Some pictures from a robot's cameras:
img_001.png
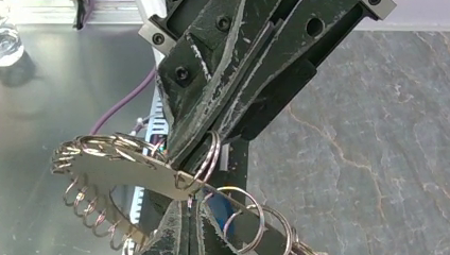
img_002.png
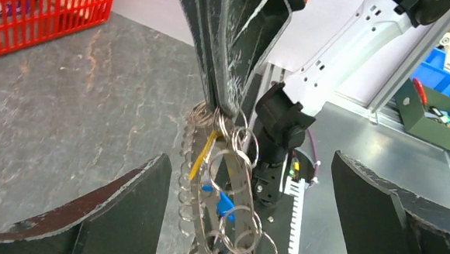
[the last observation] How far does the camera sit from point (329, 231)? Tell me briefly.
Its depth is about 0.549 metres.
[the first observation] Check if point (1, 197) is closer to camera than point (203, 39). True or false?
False
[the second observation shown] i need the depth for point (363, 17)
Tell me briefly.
Depth: 0.442 metres.
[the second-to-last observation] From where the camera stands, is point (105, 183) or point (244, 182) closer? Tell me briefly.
Point (105, 183) is closest.
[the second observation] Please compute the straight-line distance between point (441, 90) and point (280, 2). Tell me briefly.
Just about 0.928 metres.
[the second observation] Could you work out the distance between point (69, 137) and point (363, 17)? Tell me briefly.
roughly 0.465 metres
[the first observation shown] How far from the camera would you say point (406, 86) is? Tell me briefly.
Roughly 0.739 metres.
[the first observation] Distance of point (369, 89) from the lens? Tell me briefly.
That's 0.738 metres.
